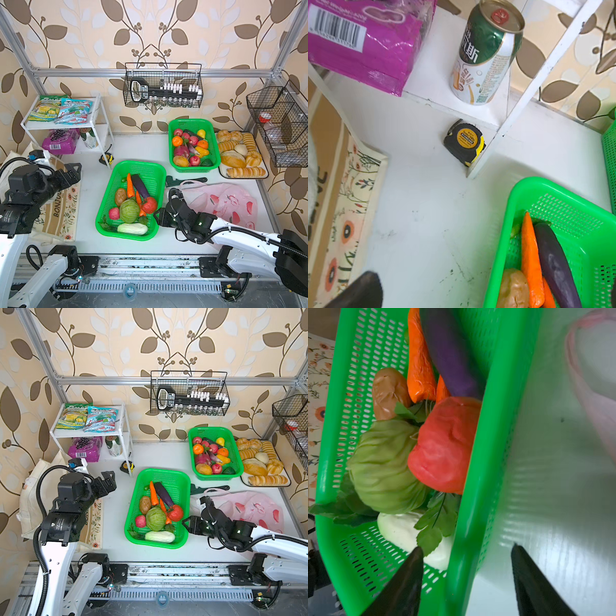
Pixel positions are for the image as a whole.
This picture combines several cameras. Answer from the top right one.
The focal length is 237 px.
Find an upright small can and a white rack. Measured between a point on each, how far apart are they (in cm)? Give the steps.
Upright small can: at (486, 53), depth: about 26.0 cm
White rack: at (432, 63), depth: about 34.0 cm
Offset across the image: about 8.3 cm
Depth offset = 34.0 - 26.0 = 8.0 cm
Distance = sqrt(offset across the image^2 + depth offset^2) = sqrt(8.3^2 + 8.0^2) = 11.5 cm
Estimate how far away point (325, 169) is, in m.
0.248
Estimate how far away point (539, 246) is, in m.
0.428
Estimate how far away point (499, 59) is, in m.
0.267
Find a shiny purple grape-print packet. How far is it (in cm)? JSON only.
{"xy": [357, 23], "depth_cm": 22.6}
